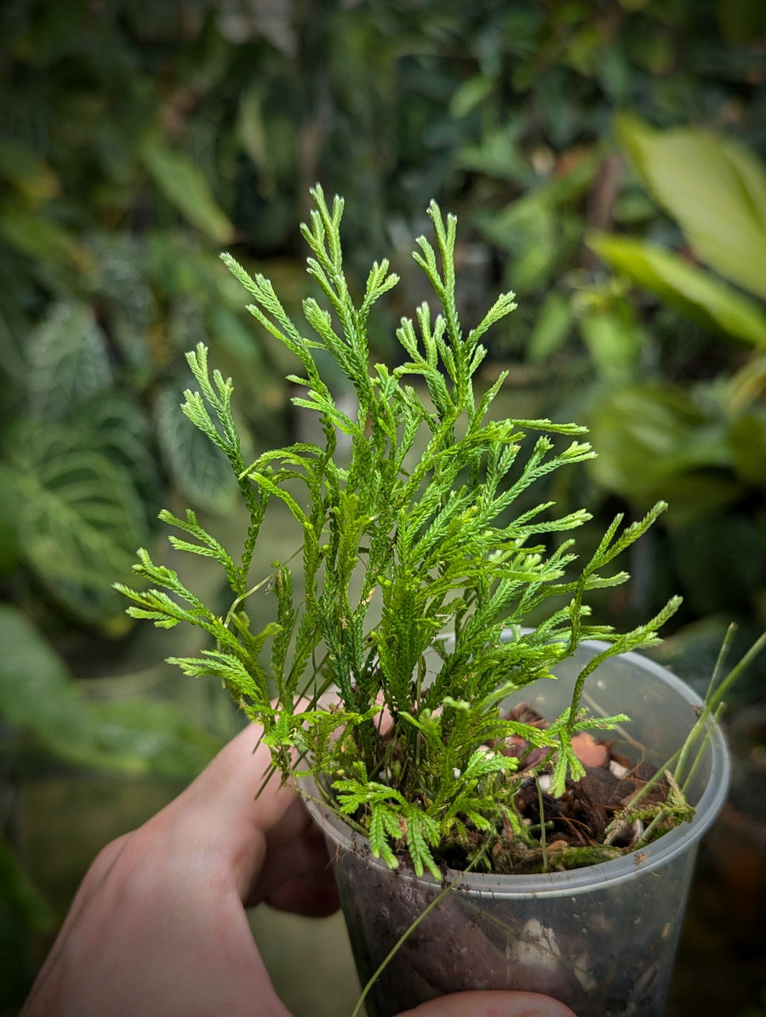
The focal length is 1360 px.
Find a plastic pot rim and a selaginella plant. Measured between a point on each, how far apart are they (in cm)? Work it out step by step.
Plastic pot rim: pixel (571, 876), depth ~ 27.2 cm
Selaginella plant: pixel (397, 573), depth ~ 28.7 cm
Difference across the image ~ 6.9 cm
Depth difference = 28.7 - 27.2 = 1.5 cm
Distance = sqrt(difference across the image**2 + depth difference**2) = sqrt(6.9**2 + 1.5**2) = 7.1 cm
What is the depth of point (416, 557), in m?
0.279
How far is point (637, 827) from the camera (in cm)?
29.6
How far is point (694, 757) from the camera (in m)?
0.308
